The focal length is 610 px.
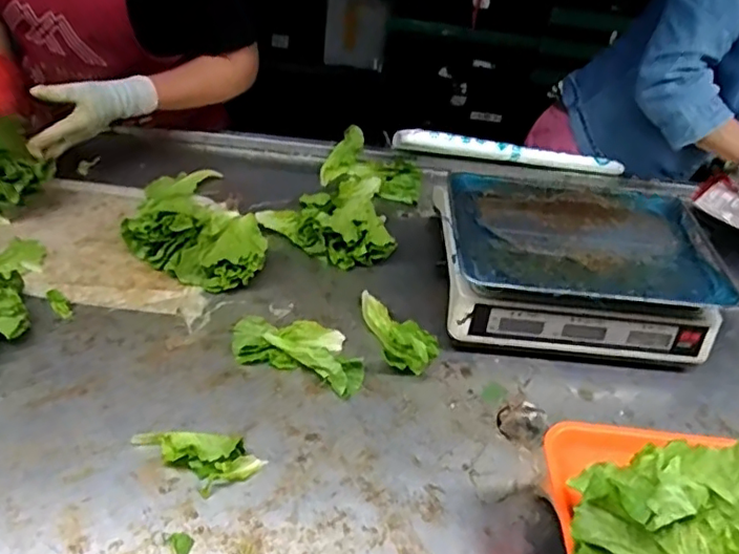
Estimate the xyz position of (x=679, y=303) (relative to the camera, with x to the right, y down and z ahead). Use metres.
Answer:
(0.357, 0.031, 0.708)

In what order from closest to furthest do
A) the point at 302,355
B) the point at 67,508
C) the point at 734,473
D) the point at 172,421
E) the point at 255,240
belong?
the point at 734,473
the point at 67,508
the point at 172,421
the point at 302,355
the point at 255,240

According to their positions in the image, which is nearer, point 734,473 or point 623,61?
point 734,473

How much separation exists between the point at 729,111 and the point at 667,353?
1.730ft

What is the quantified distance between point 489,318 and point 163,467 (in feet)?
1.265

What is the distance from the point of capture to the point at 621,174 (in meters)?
1.090

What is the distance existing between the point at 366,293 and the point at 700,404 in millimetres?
421

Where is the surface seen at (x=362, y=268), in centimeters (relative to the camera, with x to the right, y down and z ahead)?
(-1.0, -1.2, 84.2)

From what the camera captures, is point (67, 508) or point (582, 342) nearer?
point (67, 508)

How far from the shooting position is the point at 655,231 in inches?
32.21

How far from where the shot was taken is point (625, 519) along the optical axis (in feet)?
1.287

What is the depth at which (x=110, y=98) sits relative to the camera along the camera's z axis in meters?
0.846

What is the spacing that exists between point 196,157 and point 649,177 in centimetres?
79.0

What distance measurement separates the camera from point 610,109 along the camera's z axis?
111.5 cm

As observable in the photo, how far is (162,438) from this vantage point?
23.45 inches

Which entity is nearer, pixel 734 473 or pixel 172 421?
pixel 734 473

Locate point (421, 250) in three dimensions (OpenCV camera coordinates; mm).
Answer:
(76, -39, 906)

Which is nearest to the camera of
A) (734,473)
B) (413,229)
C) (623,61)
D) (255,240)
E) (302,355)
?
(734,473)

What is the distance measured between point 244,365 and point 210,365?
0.038 m

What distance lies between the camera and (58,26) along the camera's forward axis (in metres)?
0.857

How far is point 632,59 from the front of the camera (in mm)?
1071

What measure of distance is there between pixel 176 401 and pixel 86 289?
0.222m

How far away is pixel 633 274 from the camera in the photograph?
74.8cm
